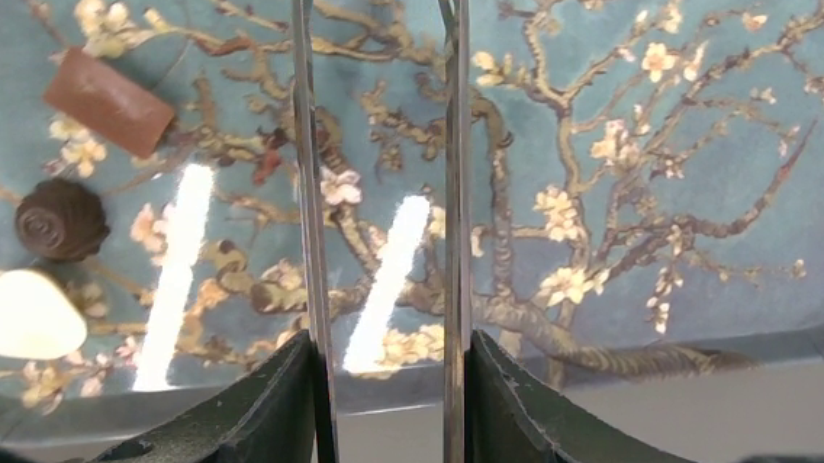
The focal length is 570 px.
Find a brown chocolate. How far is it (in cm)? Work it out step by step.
Pixel: (89, 92)
Endpoints: (93, 129), (124, 77)
Span in pixels = sqrt((124 - 93)^2 + (129 - 77)^2) = 61 px
Real span ≈ 2.0 cm
Distance = focal length * real span / span in pixels = 570 * 2.0 / 61 = 18.7 cm
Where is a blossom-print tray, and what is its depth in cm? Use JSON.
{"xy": [672, 60], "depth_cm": 24.3}
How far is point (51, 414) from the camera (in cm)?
21.6
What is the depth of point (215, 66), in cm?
20.3
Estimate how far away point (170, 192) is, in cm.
20.9
